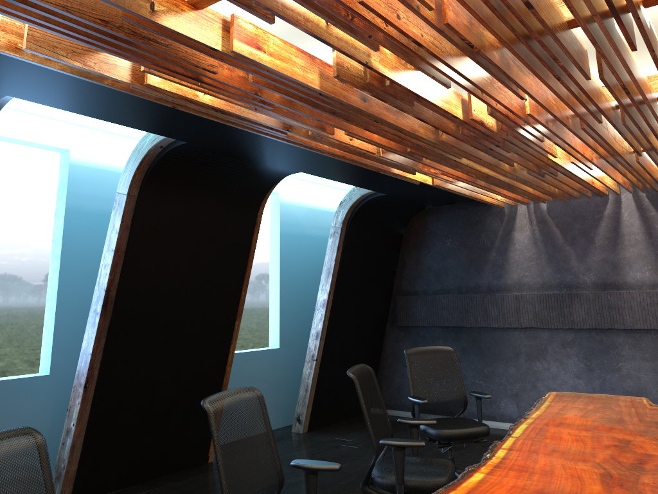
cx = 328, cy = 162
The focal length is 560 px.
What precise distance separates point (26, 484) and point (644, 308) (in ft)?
22.2

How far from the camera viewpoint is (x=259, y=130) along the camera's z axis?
4146mm

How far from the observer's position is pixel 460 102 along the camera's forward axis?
3.98 metres

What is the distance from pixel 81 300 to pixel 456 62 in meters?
4.64

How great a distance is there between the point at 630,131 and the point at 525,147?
82 centimetres

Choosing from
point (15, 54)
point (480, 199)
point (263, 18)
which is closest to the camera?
point (263, 18)

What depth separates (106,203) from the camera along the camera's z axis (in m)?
6.18

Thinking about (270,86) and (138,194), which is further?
(138,194)

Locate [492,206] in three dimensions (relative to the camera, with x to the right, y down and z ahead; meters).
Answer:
(2.36, 0.64, 8.12)

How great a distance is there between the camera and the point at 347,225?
7.71 meters

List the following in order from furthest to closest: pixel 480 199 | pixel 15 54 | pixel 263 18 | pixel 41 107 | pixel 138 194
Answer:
pixel 480 199
pixel 41 107
pixel 138 194
pixel 15 54
pixel 263 18

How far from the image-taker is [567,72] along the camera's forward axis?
3149 mm

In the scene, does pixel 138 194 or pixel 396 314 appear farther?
pixel 396 314

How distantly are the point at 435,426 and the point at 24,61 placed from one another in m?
4.39

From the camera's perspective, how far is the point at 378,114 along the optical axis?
12.7ft

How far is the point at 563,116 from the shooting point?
4057 millimetres

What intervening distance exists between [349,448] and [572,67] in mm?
5281

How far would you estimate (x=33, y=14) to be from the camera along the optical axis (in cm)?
243

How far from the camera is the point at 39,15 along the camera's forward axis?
96.6 inches

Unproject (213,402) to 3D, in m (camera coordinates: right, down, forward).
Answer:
(-0.60, 1.23, 2.90)

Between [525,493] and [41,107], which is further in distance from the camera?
[41,107]

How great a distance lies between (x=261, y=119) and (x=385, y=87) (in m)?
0.98

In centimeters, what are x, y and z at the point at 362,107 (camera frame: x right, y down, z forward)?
(22, -36, 370)
